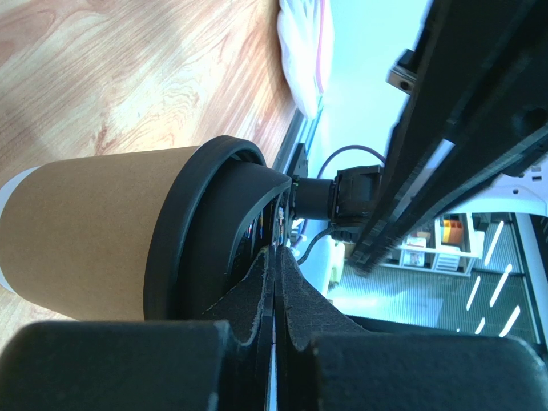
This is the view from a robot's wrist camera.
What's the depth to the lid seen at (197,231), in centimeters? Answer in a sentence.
The camera is separated from the lid seen at (197,231) by 11.3cm.
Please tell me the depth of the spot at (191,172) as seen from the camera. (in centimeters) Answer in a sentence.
The distance from the camera to the spot at (191,172) is 11.7cm.
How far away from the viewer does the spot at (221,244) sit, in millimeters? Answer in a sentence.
The depth of the spot at (221,244) is 110mm.
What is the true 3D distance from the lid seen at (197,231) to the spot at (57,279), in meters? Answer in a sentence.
From the lid seen at (197,231) to the spot at (57,279) it is 0.059m.
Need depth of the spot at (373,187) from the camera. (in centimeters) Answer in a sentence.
The z-distance from the camera to the spot at (373,187) is 49.2cm.
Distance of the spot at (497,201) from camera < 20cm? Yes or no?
No
